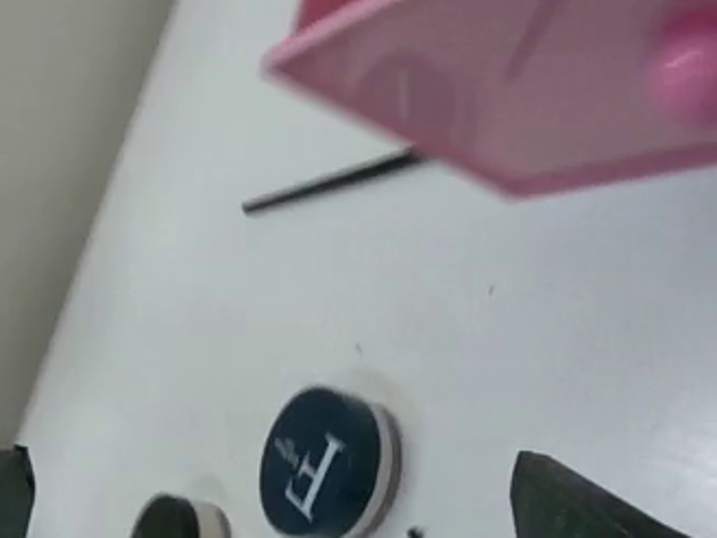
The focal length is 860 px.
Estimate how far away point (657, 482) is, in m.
0.246
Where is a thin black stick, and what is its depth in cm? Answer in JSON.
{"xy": [395, 166], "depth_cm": 39.5}
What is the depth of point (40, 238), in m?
0.790
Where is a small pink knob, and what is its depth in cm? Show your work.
Pixel: (713, 64)
Edges: (714, 7), (714, 127)
Size in pixels = 127 - 7 = 120 px
Physical size ≈ 1.8 cm
Distance from the camera = focal length × physical size / size in pixels = 860 × 1.8 / 120 = 12.9 cm
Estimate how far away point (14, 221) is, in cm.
77.6
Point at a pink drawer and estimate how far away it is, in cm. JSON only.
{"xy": [569, 18], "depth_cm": 13.7}
